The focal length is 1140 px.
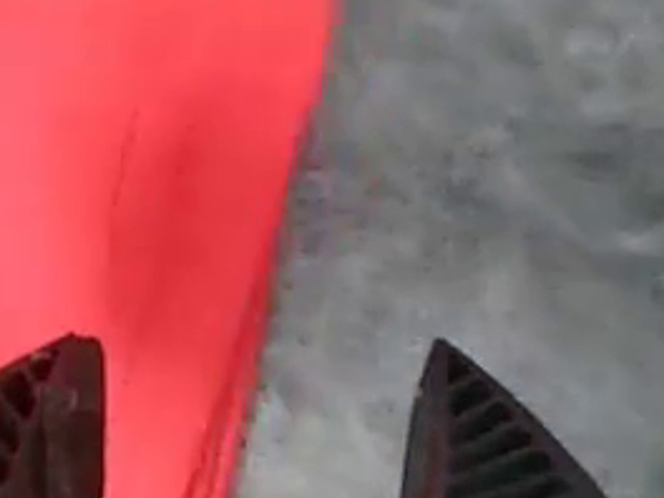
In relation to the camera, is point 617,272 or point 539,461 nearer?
point 539,461

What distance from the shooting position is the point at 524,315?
16.2 cm

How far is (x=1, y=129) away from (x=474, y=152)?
0.204ft

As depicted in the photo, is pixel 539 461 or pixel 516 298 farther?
pixel 516 298

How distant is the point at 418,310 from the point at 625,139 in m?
0.035

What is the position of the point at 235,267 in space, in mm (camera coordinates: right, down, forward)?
(-13, 3, 153)

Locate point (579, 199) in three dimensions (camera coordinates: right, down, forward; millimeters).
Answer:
(32, -7, 159)

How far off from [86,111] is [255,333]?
0.039 meters

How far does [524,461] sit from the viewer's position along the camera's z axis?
0.376ft

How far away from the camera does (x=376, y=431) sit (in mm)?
162

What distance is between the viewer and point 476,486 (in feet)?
0.361

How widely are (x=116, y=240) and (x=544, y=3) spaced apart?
0.063 meters

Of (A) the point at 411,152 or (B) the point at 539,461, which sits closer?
(B) the point at 539,461

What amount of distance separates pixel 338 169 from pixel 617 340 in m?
0.045

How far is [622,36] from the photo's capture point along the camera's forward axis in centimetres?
15.4

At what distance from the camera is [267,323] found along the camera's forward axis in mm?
157

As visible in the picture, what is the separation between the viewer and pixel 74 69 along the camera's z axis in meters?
0.137

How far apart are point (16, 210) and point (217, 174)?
1.08 inches

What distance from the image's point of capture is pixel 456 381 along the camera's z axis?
0.422ft

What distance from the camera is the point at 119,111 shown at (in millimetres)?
139

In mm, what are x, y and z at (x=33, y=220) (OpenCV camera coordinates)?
(-37, -3, 138)
